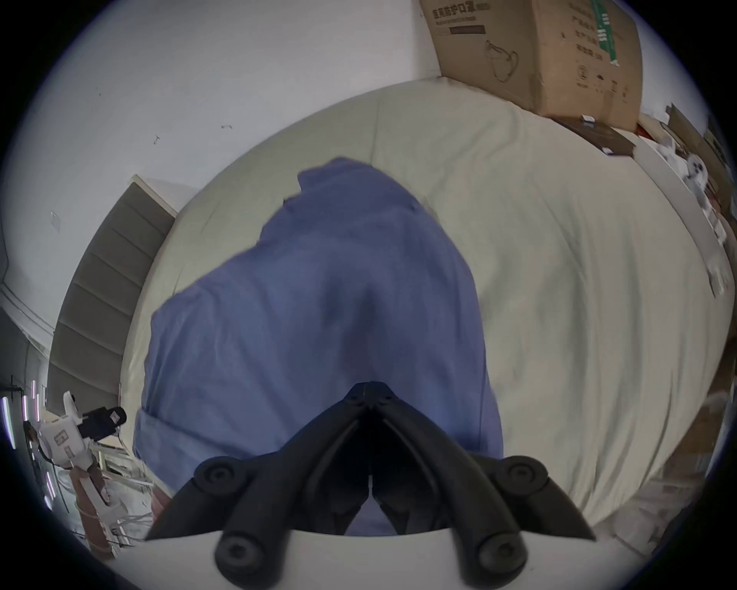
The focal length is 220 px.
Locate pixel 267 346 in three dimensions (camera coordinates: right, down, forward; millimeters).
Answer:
(-103, 52, 204)

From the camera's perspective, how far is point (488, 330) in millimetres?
153

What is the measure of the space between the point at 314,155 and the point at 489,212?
0.38m

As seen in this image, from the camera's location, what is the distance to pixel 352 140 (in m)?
0.37

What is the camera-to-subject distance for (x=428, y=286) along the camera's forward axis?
179 mm

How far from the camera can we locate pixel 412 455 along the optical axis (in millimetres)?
58

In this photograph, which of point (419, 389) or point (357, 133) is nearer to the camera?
point (419, 389)

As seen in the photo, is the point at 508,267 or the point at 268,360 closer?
the point at 508,267

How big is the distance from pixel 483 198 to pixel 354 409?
242 millimetres

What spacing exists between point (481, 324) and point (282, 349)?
18.0cm

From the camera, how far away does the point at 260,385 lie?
0.19 m

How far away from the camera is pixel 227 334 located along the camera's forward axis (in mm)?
234

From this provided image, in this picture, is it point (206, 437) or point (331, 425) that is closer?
point (331, 425)

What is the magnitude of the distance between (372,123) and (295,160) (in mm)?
194

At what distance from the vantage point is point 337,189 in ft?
0.91

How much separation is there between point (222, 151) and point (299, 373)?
41.98 inches

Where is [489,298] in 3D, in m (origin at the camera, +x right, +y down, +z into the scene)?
(0.100, 0.002, 0.164)

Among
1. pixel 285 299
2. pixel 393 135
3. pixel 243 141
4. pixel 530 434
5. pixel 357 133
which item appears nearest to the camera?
pixel 530 434

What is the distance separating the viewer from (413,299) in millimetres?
178

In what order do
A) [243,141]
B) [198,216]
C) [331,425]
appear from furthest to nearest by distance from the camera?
[243,141]
[198,216]
[331,425]

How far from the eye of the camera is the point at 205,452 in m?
0.16

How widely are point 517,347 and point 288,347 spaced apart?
20.0cm

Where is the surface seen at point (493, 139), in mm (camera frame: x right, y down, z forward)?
(199, -247, 250)
